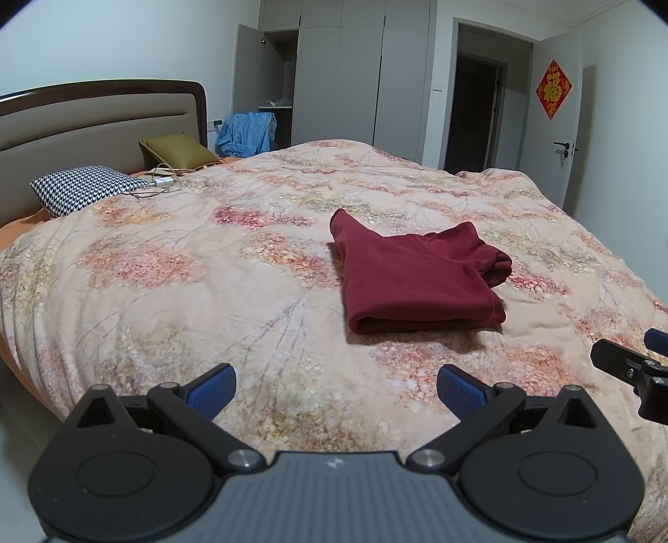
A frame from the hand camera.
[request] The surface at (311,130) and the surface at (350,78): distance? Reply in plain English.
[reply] That's roughly 65.8 cm.
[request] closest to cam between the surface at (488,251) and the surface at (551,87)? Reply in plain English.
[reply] The surface at (488,251) is the nearer one.
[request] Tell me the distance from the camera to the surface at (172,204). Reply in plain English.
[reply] About 72.2 cm.
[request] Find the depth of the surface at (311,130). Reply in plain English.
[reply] 292.1 cm from the camera.
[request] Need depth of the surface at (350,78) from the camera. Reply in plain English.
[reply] It's roughly 260.7 cm from the lens.
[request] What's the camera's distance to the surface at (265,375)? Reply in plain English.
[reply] 27.9 cm from the camera.
